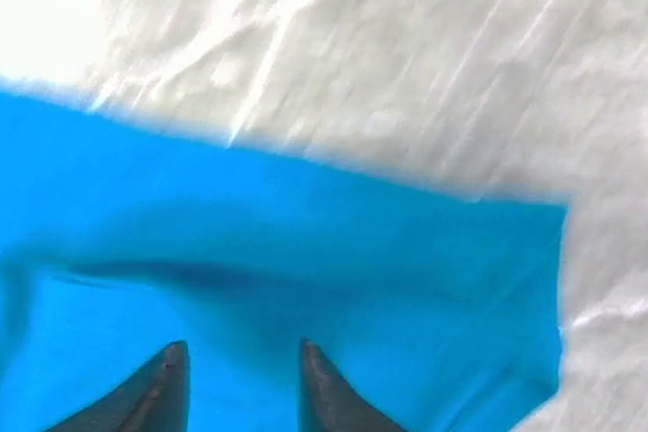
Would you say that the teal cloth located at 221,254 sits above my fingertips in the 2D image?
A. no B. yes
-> B
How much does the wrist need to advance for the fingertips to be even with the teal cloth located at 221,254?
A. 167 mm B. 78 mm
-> B
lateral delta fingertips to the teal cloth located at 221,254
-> Left 11 mm
